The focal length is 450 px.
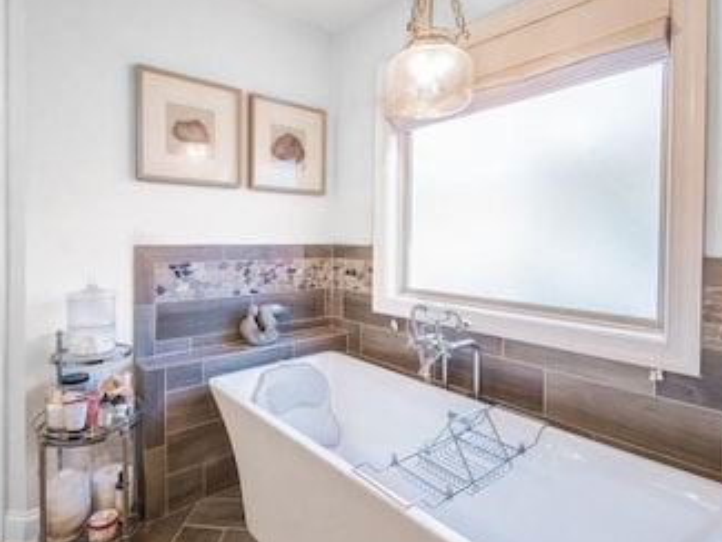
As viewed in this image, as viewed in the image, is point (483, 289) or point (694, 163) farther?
point (483, 289)

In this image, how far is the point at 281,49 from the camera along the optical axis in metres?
2.46

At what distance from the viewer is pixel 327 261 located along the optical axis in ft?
9.21

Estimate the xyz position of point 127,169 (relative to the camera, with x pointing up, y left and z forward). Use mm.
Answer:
(477, 1088, 1981)

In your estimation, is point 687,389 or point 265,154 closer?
point 687,389

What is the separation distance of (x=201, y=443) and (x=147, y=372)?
443 millimetres

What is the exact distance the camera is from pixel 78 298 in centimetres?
185

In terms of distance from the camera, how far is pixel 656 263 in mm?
1678

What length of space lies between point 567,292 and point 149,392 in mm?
1806

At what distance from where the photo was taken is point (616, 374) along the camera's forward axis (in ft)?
5.50

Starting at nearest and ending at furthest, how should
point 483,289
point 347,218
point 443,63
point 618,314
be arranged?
point 443,63
point 618,314
point 483,289
point 347,218

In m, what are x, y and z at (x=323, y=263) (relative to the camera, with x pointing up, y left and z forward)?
(0.07, 0.26, 2.79)

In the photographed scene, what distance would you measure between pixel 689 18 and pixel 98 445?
2.64 meters

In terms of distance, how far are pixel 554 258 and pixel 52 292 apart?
2.08 m

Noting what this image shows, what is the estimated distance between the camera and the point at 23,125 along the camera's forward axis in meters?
1.67

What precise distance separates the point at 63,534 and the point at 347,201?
79.6 inches

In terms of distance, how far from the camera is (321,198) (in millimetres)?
2753

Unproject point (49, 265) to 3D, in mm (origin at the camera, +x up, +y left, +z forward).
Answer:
(33, 1295, 1776)

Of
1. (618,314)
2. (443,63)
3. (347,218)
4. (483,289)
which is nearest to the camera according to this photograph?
(443,63)

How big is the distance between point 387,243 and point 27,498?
1.96 meters

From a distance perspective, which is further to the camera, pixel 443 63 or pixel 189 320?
pixel 189 320

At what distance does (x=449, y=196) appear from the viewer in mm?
2295

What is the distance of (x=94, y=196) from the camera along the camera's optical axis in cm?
188
